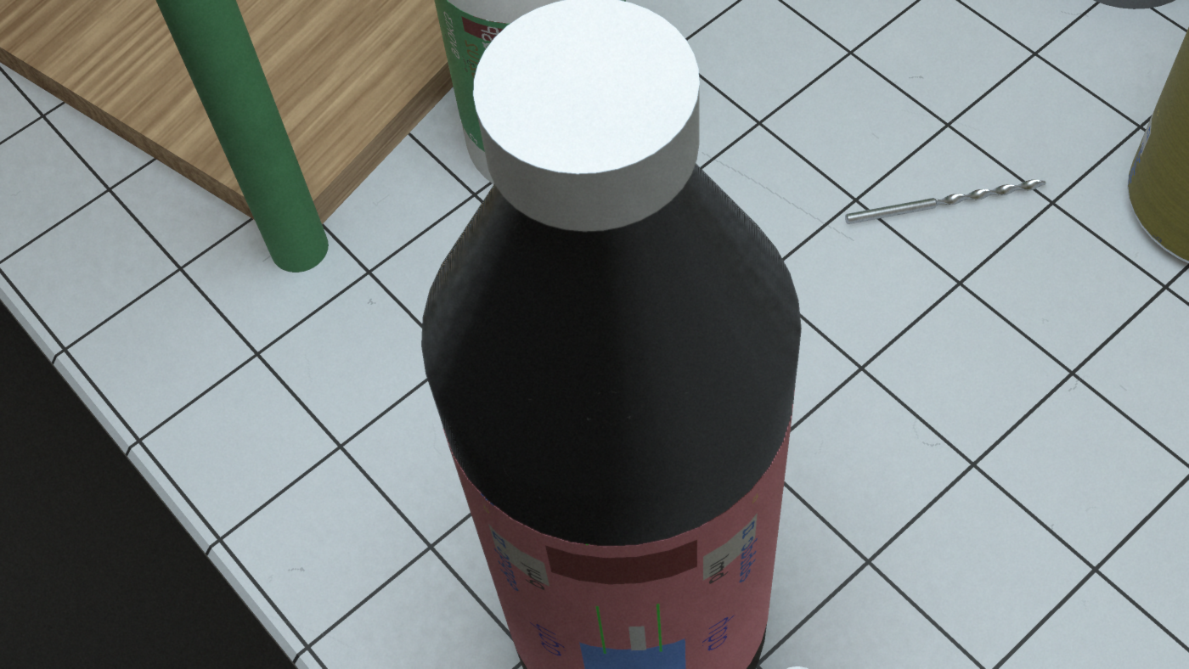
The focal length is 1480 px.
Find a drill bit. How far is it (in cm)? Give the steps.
Pixel: (935, 202)
Edge pixels: (845, 219), (1044, 182)
Apparent size = √((1044 - 845)² + (219 - 182)²) = 202 px
True size ≈ 5.9 cm
Depth = focal length · true size / apparent size = 1480 · 5.9 / 202 = 43.2 cm
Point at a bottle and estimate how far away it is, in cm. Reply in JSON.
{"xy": [613, 356], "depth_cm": 21.8}
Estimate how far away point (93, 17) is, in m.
0.471
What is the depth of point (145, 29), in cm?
46.7
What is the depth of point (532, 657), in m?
0.331
